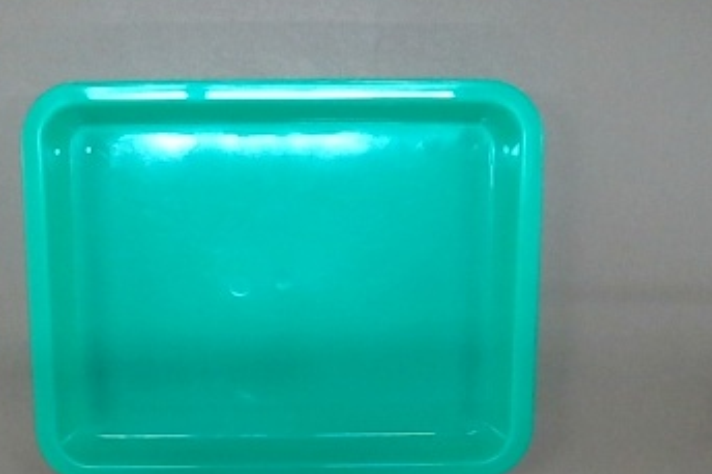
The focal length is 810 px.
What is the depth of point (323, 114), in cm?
53.0
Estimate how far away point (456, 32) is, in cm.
52.8
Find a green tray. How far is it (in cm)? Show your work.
Pixel: (282, 274)
Edge pixels: (30, 282), (537, 282)
Span in pixels = 537 - 30 = 507 px
Actual span ~ 33.1 cm
Depth = focal length * actual span / span in pixels = 810 * 33.1 / 507 = 52.9 cm
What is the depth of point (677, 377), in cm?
56.2
